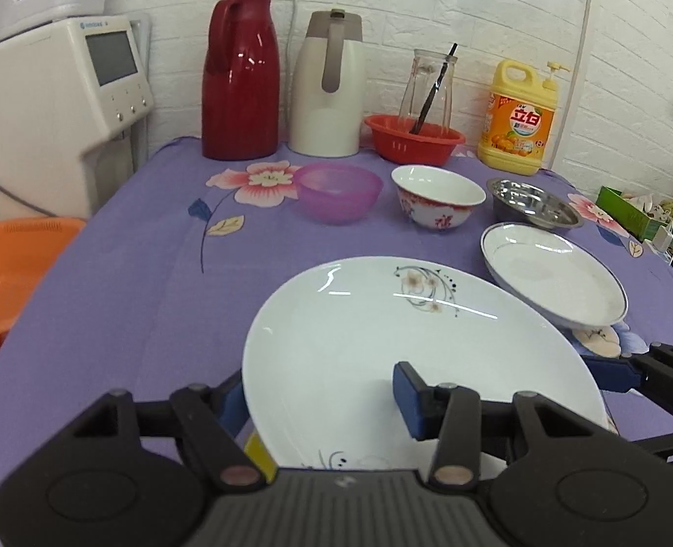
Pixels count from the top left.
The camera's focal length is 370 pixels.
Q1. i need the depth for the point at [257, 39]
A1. About 48.6 centimeters.

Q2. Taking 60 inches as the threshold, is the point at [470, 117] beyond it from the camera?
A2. No

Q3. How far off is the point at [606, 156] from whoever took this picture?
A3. It's roughly 78.3 centimeters from the lens.

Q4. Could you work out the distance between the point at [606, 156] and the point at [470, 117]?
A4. The distance is about 46.8 centimeters.

